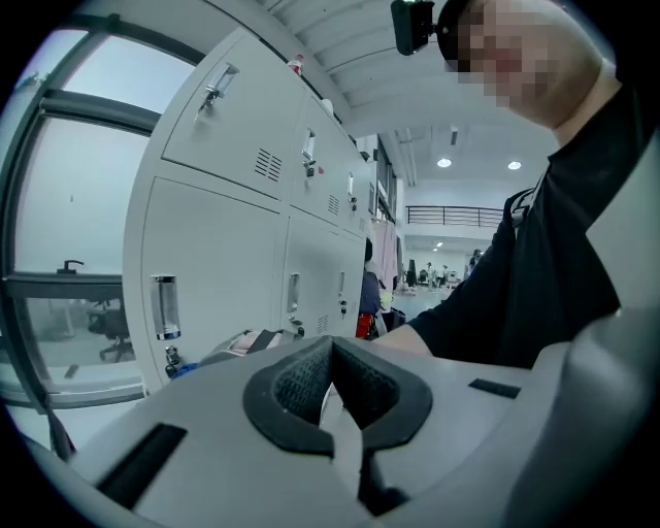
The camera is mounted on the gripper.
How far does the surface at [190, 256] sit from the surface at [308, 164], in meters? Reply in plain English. Straight-line distance, the surface at [308, 164] to the surface at [190, 256]: 0.367 m.
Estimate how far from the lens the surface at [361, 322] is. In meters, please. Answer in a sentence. In camera coordinates, the surface at [361, 322] has a depth of 1.308 m.
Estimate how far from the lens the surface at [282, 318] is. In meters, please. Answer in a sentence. Relative to the camera, the surface at [282, 318] sits at a depth of 0.388 m.
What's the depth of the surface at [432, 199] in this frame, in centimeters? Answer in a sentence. From the viewpoint of this photo, the surface at [432, 199] is 416.7 cm away.
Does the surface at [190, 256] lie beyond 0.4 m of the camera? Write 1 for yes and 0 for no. 0
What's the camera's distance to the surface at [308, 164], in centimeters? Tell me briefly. The depth of the surface at [308, 164] is 39.4 cm.
